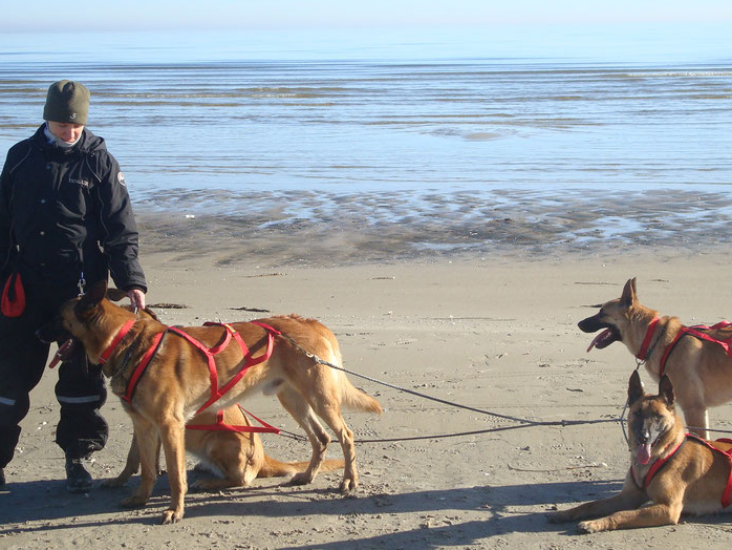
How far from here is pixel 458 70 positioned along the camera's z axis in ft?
211

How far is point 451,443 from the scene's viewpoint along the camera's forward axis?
6226 mm

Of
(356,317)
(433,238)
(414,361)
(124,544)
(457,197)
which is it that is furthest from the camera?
(457,197)

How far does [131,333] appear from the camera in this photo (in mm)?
5158

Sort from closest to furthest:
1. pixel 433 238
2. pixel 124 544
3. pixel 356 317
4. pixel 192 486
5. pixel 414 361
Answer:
pixel 124 544 → pixel 192 486 → pixel 414 361 → pixel 356 317 → pixel 433 238

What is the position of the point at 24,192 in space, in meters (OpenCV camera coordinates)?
(-1.94, -0.47, 5.14)

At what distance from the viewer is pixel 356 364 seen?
7782 mm

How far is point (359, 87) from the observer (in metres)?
48.0

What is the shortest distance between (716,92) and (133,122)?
26.5 m

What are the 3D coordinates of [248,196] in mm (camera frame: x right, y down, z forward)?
(-2330, -1547, 17668)

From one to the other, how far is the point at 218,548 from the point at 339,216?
11.2m

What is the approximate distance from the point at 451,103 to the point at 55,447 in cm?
3301

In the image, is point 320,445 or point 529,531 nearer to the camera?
point 529,531

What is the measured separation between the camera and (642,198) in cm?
1675

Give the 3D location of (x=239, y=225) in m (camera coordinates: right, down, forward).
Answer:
(-2.13, -0.84, 15.10)

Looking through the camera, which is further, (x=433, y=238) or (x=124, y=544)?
(x=433, y=238)

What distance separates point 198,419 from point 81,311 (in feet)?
3.44

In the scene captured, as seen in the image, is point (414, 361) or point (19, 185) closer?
point (19, 185)

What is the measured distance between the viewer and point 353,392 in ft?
18.5

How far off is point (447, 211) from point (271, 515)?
1121 cm

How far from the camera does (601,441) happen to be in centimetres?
620

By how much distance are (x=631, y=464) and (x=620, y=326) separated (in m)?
1.65

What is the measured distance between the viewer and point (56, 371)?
25.4 ft
